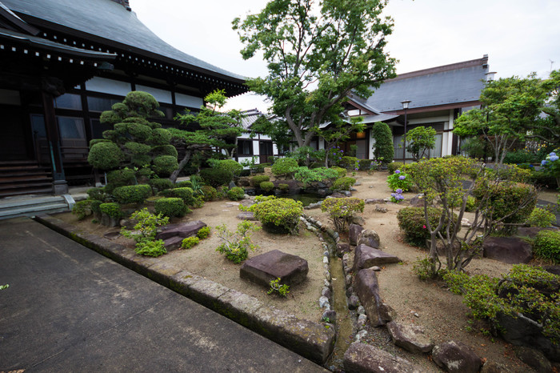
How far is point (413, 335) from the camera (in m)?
1.89
